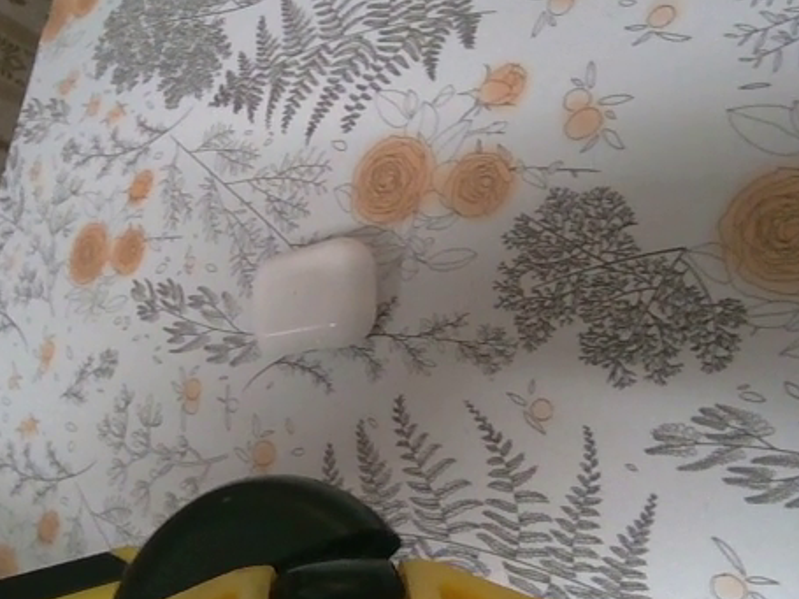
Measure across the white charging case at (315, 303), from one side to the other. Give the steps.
Real size ~ 4.4 cm
Edges: (305, 246), (324, 350)
Size in pixels = sqrt((324 - 305)**2 + (350 - 246)**2) = 106 px
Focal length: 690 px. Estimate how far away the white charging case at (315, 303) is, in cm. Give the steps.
Depth = focal length * real size / size in pixels = 690 * 4.4 / 106 = 28.6 cm
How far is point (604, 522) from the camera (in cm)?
21.3
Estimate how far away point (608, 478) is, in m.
0.21
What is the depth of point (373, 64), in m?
0.31
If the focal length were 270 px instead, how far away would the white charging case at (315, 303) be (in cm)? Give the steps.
Depth = focal length * real size / size in pixels = 270 * 4.4 / 106 = 11.2 cm
